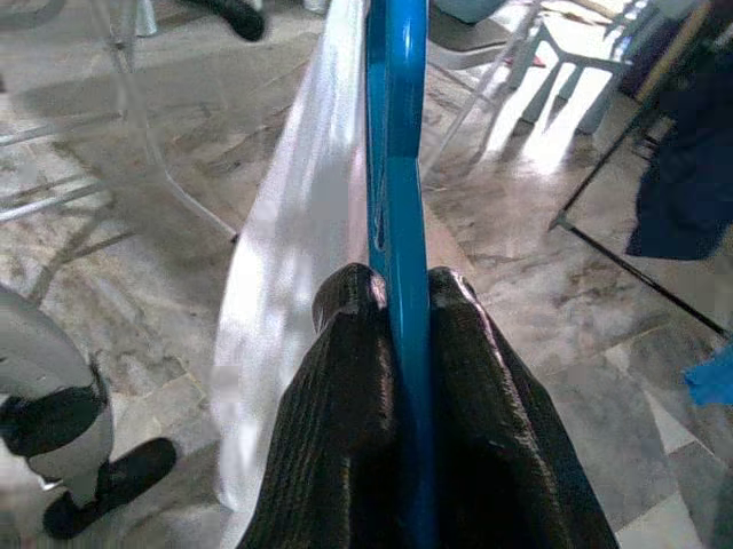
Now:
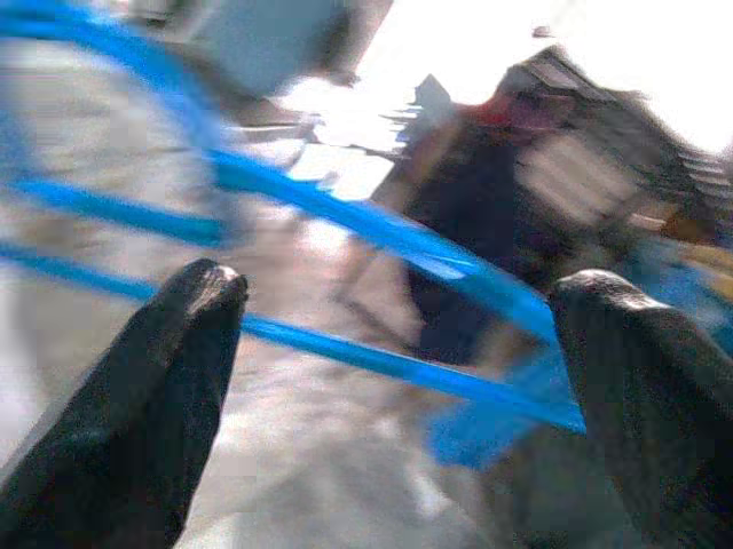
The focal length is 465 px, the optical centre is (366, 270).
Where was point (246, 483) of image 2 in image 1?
hidden
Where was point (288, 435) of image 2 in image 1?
hidden
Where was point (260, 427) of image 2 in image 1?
hidden
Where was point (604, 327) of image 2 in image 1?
on the gripper
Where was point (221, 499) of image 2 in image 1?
hidden
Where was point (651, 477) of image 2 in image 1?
on the gripper
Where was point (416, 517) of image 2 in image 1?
[659, 446]
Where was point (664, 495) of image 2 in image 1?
on the gripper
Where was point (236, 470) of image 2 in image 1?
hidden
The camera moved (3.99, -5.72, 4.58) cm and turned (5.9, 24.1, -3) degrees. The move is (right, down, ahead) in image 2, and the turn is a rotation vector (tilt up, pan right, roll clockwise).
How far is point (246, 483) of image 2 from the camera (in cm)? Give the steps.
Match in image 1: hidden, so can't triangulate
Depth ~ 86.8 cm
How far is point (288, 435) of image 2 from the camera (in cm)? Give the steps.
Match in image 1: hidden, so can't triangulate
Depth ~ 97.8 cm
